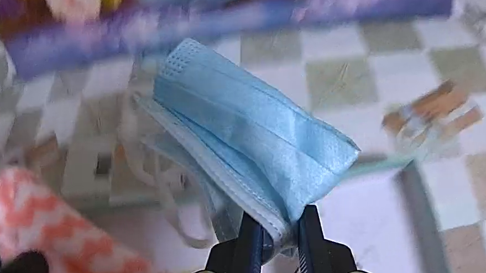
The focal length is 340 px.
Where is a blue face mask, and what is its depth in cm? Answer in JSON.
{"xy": [256, 155], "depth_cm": 11.8}
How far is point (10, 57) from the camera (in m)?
0.371
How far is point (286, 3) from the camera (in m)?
0.350
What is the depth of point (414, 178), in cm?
24.8
